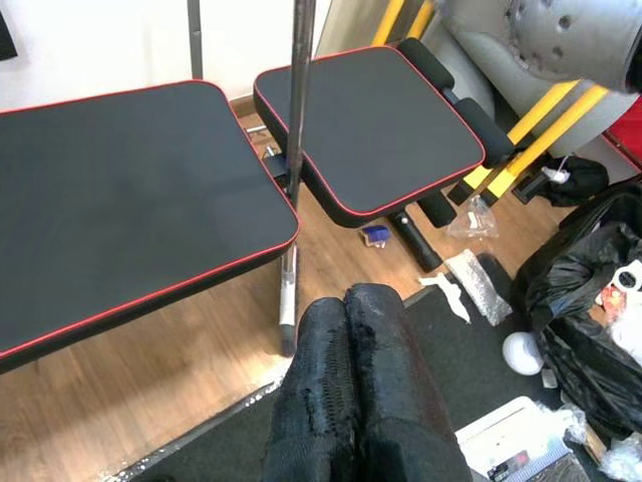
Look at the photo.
Input: What's the camera depth reading for the white ball near x=524, y=352? I need it in mm. Answer in JSON.
Output: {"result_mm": 932}
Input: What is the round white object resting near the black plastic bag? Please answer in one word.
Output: Ball
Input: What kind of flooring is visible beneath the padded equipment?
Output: The equipment stands on a floor with a brown, wood-look finish.
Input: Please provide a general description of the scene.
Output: The photo looks down at an indoor floor, with two black fingers of a gripper extending into view from the bottom edge. Two black padded surfaces with red edging, resembling parts of an exercise bench, occupy the upper left and centre. To the right are yellow bars, a black plastic bag, a white ball and assorted pieces of clear packaging.
Input: Depth estimate for the black mat near x=201, y=458, please. I need it in mm. Answer in JSON.
Output: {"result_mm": 724}
